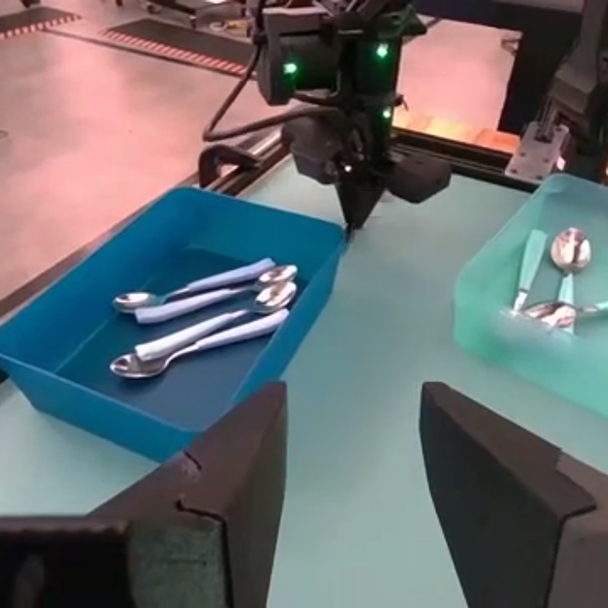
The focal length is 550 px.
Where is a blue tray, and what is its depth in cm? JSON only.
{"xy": [205, 233], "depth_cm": 57.4}
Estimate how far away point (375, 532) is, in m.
0.35
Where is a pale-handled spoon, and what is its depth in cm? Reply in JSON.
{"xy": [284, 272], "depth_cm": 53.1}
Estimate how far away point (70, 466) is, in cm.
38.6
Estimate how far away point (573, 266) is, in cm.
55.7
